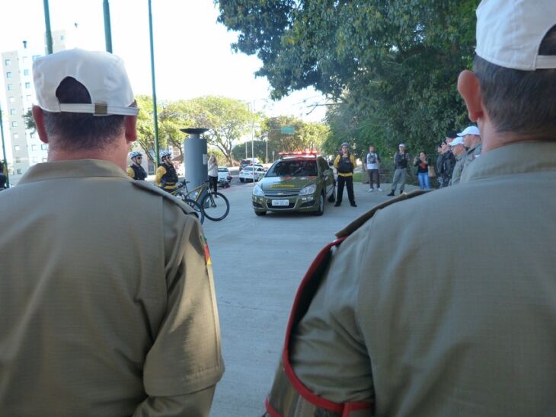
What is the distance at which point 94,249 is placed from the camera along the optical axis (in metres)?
1.15

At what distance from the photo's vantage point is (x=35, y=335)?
3.78 ft

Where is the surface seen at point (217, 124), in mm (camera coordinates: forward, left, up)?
(52656, 7304, 10153)

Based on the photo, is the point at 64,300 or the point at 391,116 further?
the point at 391,116

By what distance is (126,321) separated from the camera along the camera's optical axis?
47.0 inches

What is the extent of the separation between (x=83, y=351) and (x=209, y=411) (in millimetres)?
394

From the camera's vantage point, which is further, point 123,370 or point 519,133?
point 123,370

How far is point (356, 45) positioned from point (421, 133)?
5.10m

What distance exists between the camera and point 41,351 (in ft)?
3.79

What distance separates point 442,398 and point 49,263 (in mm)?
990

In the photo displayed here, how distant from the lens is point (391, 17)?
9305 millimetres

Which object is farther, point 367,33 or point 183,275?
point 367,33

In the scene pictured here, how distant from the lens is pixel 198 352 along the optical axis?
1.23 m

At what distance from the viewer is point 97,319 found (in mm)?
1157

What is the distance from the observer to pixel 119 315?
3.88ft

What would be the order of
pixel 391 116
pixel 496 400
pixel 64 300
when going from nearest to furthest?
1. pixel 496 400
2. pixel 64 300
3. pixel 391 116

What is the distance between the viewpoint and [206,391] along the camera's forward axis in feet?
4.07

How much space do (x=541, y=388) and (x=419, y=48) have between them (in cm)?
1316

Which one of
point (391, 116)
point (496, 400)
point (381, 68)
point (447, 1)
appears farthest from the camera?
point (391, 116)

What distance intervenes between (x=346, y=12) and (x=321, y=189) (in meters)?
4.03

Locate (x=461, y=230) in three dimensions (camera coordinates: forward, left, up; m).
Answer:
(0.84, -0.35, -0.04)

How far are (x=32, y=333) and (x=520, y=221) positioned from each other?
3.90ft

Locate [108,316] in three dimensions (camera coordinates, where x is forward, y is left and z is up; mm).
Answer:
(1171, 455, -289)
